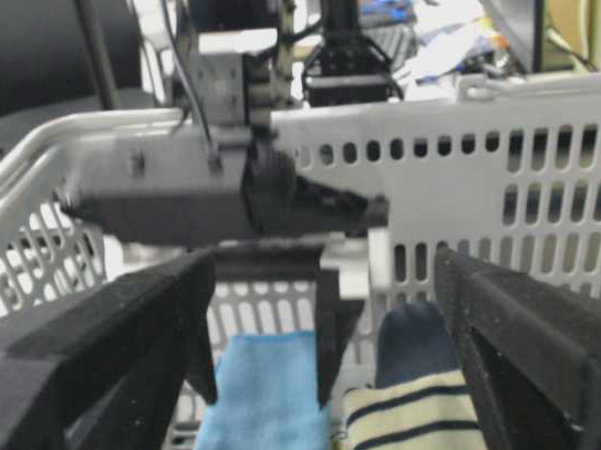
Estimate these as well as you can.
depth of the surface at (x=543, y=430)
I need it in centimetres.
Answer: 11.8 centimetres
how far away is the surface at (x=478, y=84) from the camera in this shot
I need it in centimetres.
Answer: 41.6 centimetres
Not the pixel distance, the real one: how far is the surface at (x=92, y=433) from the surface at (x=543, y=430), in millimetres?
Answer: 75 millimetres
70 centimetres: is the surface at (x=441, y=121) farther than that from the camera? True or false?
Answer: false
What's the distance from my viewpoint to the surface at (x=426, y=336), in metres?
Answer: 0.439 metres
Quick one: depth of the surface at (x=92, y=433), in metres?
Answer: 0.119 metres
